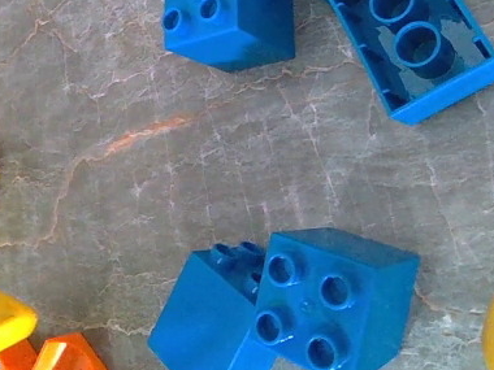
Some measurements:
Gripper needs to go left or right to reach the blue lego at pixel (428, 57)?
[1] right
[2] left
1

Up or down from the gripper's aim in the wrist cam: how far to the blue brick at pixel (200, 340)?
[1] 59 millimeters up
[2] 59 millimeters down
2

Teleop check — nudging the hand 66 millimeters forward, would it still be short of the blue brick at pixel (200, 340)?
[1] Yes
[2] No
2

Along the gripper's pointing direction, how far is the fingertip plane from the blue block at pixel (336, 288)?
[1] 136 millimeters
[2] 64 millimeters
[3] 30 millimeters
3

What lateral correction lines the TCP up with the blue block at pixel (336, 288)?
[1] 27 millimeters left
[2] 27 millimeters right
2

